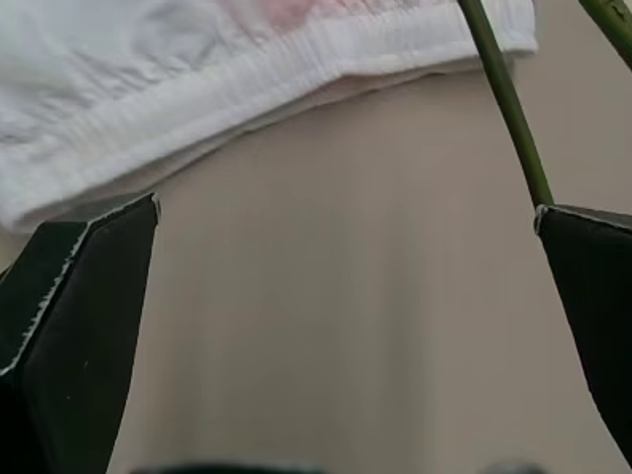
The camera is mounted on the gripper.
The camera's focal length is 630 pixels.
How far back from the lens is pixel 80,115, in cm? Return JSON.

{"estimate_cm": 20.7}

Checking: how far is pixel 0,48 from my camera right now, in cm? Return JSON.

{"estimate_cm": 20.6}

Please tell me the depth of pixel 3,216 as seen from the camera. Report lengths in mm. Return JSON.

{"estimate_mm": 186}

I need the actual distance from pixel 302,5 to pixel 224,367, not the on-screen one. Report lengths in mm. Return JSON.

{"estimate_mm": 145}

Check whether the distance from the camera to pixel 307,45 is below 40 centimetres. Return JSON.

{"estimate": true}

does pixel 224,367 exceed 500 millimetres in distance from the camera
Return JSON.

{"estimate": false}

